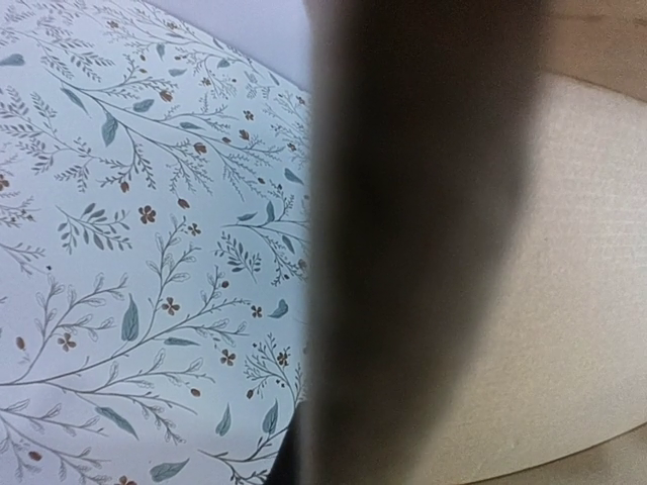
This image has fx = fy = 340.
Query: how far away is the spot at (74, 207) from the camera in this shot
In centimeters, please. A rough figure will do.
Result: 22 centimeters
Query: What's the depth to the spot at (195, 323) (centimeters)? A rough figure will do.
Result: 26 centimeters
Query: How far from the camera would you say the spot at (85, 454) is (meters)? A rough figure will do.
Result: 0.15 meters
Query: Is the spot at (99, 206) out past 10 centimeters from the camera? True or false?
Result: True
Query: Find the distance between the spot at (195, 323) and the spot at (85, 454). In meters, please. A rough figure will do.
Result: 0.13 meters
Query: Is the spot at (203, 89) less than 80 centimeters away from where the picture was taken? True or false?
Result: True
